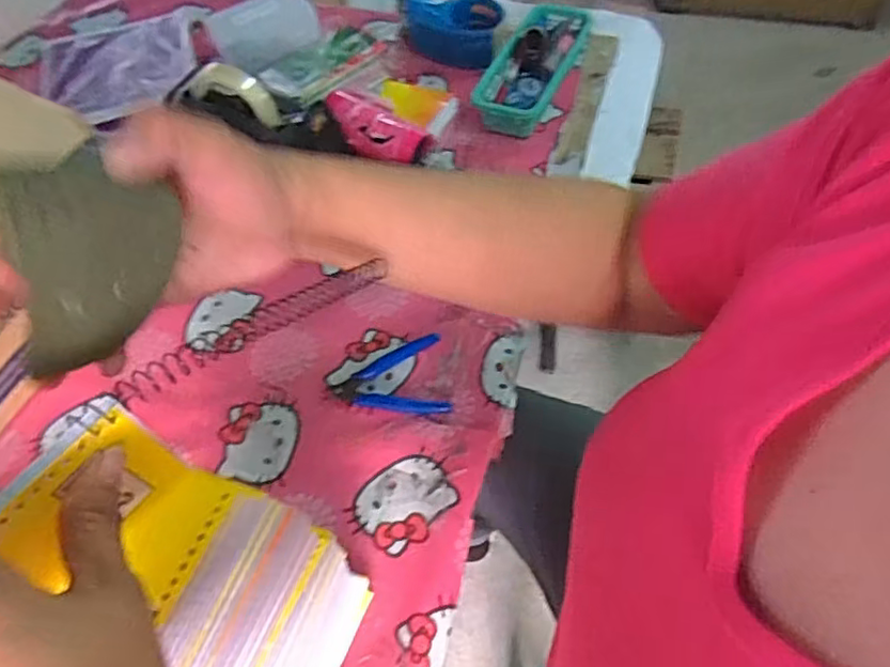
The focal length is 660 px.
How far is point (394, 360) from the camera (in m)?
0.624
